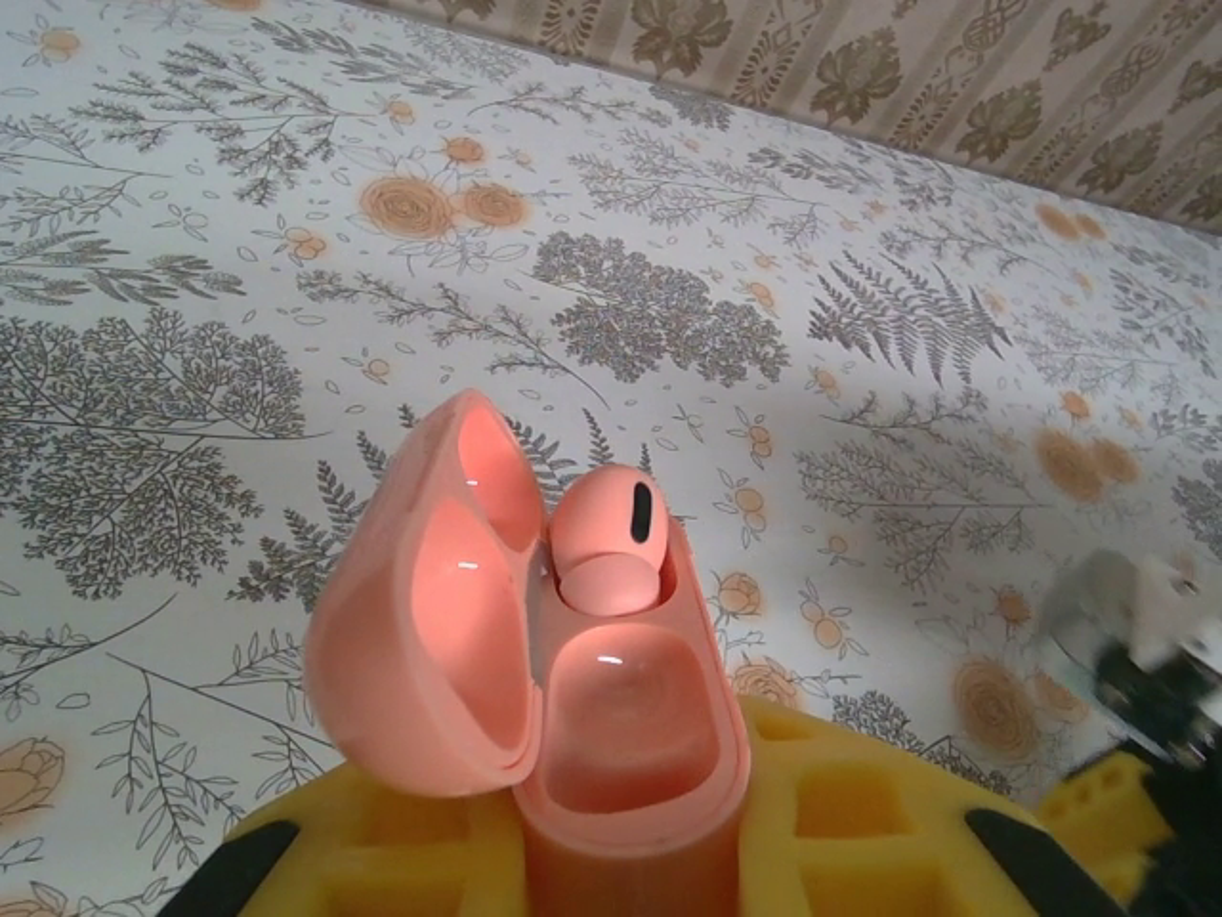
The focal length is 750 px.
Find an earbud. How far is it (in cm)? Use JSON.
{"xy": [613, 520], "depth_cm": 8.8}
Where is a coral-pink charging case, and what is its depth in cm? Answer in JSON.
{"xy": [608, 721], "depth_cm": 7.3}
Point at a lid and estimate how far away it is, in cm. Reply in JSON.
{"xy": [422, 688], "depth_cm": 5.2}
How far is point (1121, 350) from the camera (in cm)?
49.7
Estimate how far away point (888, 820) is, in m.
0.066
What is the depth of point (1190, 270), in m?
0.615
